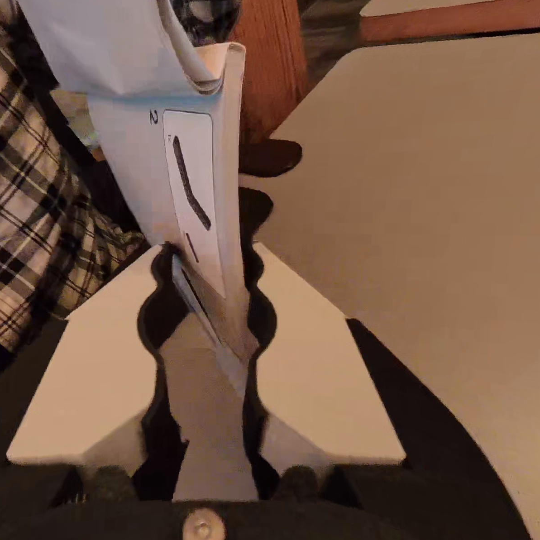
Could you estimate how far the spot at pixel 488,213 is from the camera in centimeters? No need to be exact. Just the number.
31

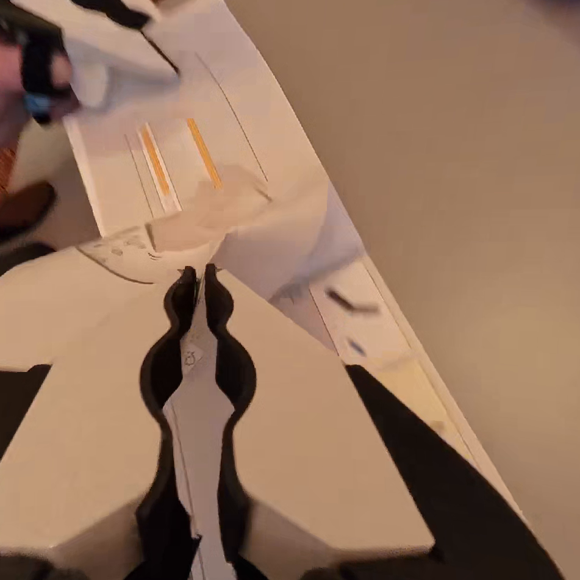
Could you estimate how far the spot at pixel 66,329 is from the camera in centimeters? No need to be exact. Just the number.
16

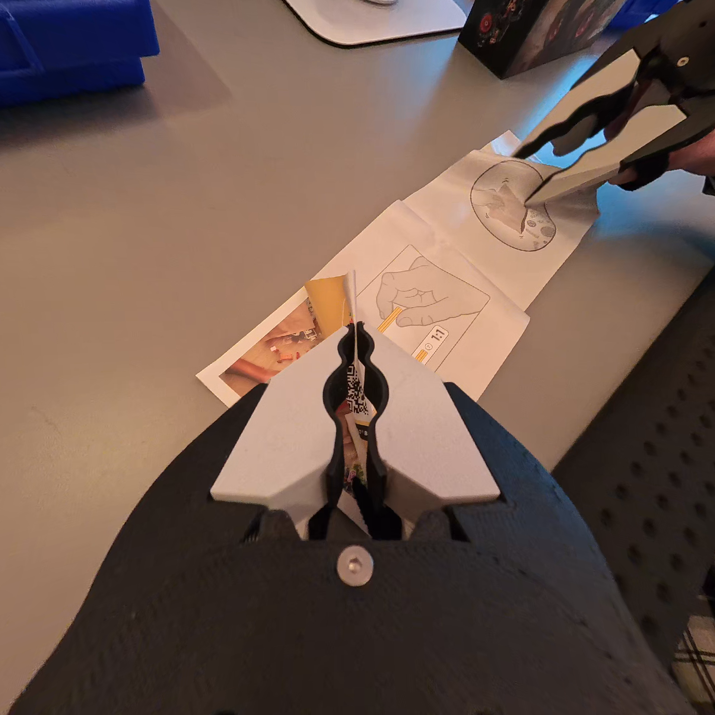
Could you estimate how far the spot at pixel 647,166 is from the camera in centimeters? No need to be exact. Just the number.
25

